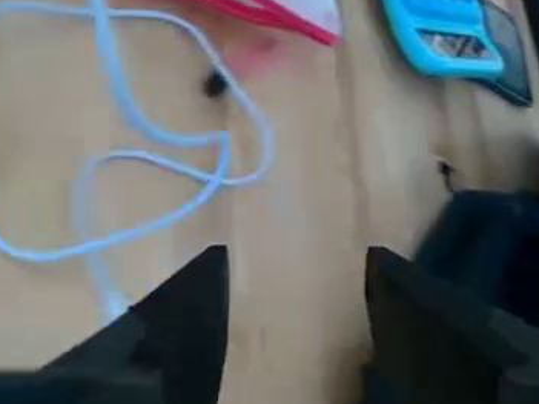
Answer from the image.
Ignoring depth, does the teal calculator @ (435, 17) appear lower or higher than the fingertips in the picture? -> higher
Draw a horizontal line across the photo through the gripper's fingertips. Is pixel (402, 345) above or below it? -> below
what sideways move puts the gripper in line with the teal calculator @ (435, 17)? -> right by 13.6cm
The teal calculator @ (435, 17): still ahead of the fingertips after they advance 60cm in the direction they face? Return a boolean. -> false
